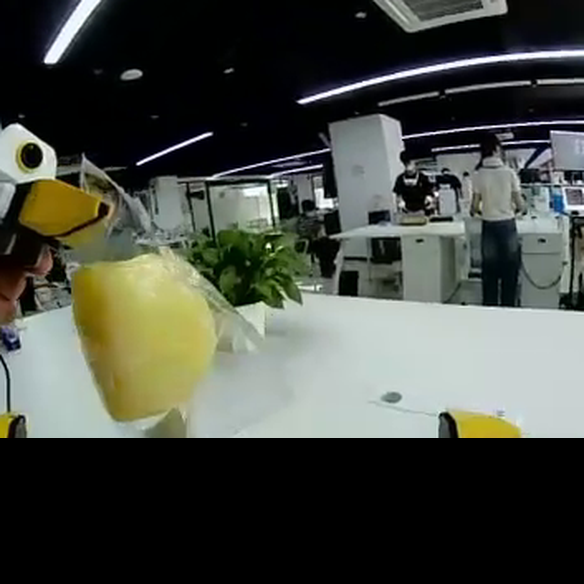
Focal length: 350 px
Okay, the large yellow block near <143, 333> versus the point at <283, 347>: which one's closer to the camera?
The large yellow block near <143, 333>.
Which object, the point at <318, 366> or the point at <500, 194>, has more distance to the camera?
The point at <500, 194>.
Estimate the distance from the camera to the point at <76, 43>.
2.29 meters.
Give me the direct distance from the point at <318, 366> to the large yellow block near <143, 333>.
0.69 meters.
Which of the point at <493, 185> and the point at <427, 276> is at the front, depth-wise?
The point at <493, 185>.
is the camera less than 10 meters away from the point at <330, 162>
Yes.
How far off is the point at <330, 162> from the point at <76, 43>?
4.59 meters.
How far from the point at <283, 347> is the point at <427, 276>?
2.55 meters.
